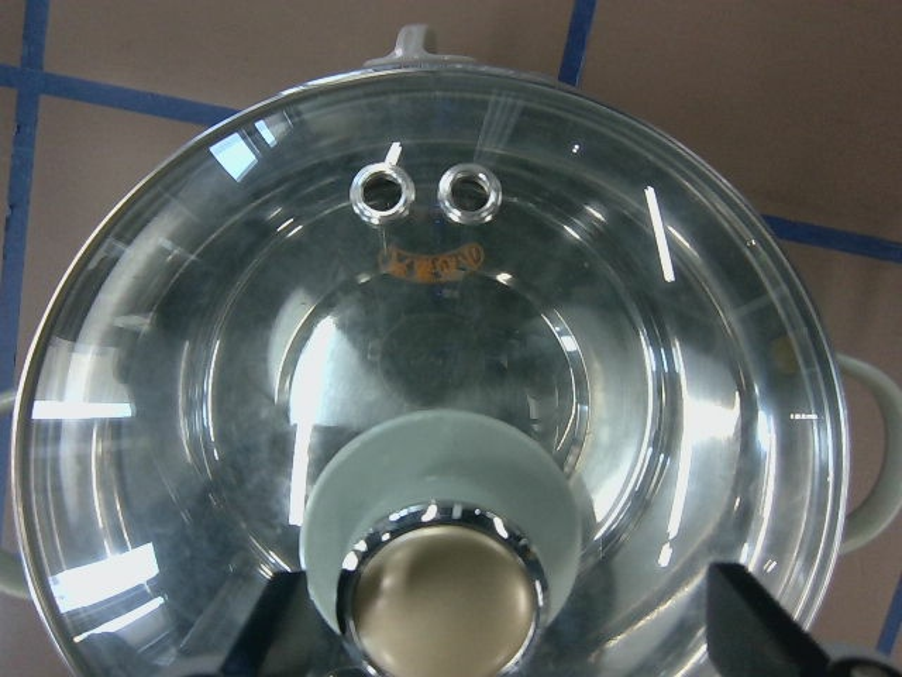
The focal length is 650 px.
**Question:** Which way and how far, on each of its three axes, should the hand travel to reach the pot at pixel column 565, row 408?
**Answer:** Right: 1.2in; up: 1.0in; forward: 3.4in

